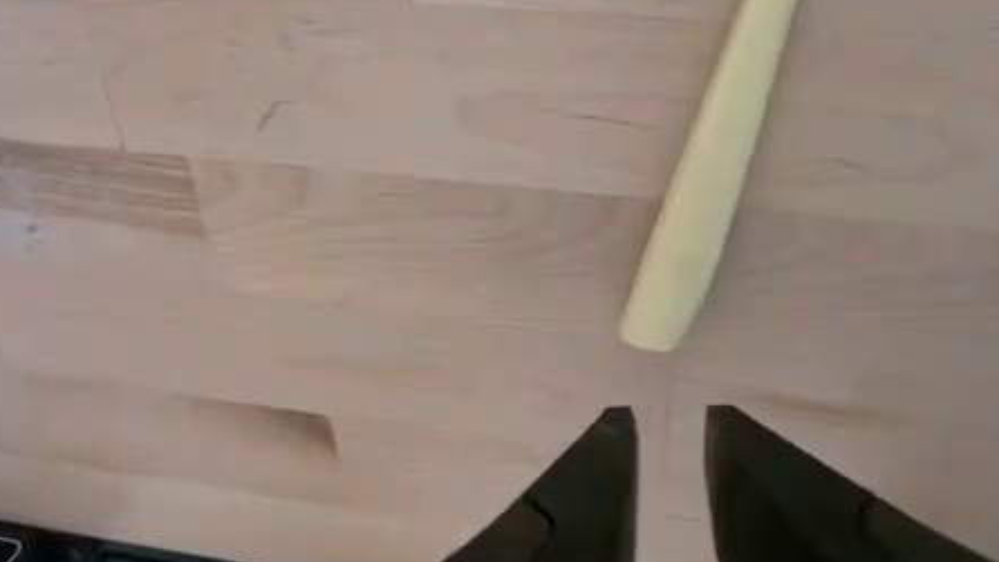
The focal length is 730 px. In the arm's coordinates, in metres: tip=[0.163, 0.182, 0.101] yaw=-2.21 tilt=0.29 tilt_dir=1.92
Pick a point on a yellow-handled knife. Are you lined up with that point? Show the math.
Yellow-handled knife: pixel (711, 151)
Where the gripper would land: (699, 166)
Error right in the picture ≈ 0.003 m
Error up in the picture ≈ 0.004 m
Picture right, in the arm's axes = (cos(yaw), sin(yaw)) = (cos(-2.21), sin(-2.21)) = (-0.597, -0.803)
Picture up, in the arm's axes = (-sin(yaw), cos(yaw)) = (0.803, -0.597)
Move = error right × picture right + error up × picture up = 0.003 × (-0.597, -0.803) + 0.004 × (0.803, -0.597) = (0.001, -0.005) m
Goal = tip + move = (0.163, 0.182) + (0.001, -0.005) = (0.164, 0.177) m
Distance to move = √(0.001² + (-0.005)²) = 0.005 m
Lined up (within 0.02 m)? 0.005 < 0.02, so yes
